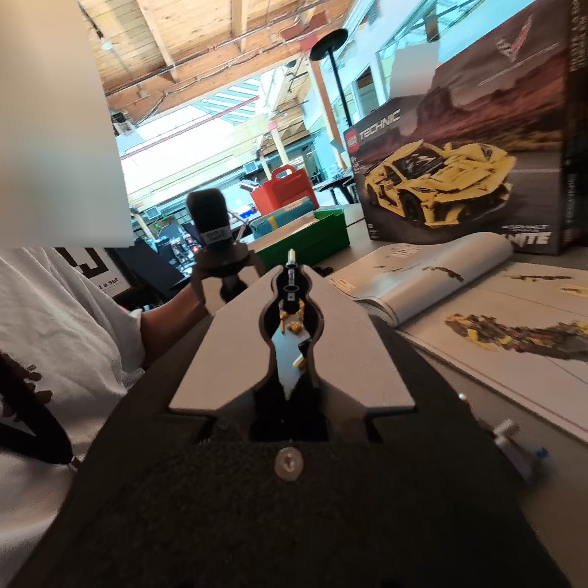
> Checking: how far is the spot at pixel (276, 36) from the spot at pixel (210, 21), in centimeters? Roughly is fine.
117 centimeters
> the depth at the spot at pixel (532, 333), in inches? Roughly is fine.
9 inches
